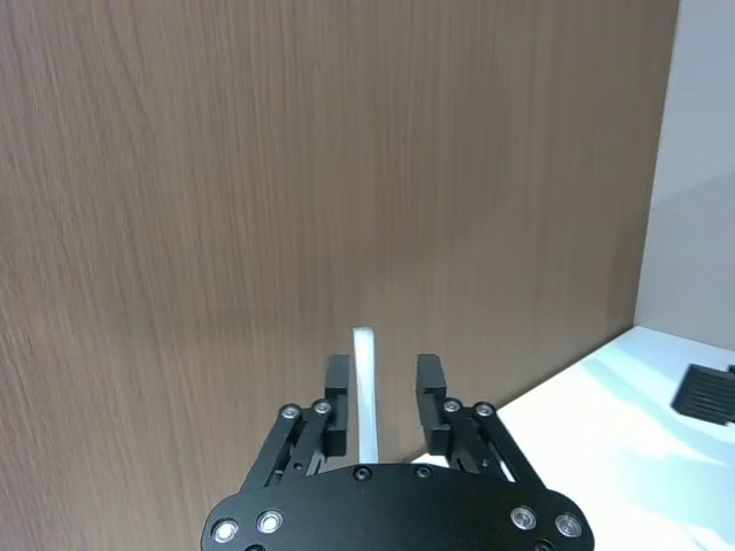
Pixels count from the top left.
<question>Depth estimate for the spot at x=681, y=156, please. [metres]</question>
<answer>about 0.580 metres</answer>
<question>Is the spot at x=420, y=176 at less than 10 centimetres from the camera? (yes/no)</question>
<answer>no</answer>
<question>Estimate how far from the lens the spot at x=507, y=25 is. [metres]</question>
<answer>about 0.367 metres</answer>
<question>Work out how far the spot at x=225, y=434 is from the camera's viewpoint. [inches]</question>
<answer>about 11.6 inches</answer>
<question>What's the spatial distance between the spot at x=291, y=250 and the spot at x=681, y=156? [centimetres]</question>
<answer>about 55.8 centimetres</answer>
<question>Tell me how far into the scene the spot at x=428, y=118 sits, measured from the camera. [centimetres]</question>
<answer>about 34.0 centimetres</answer>
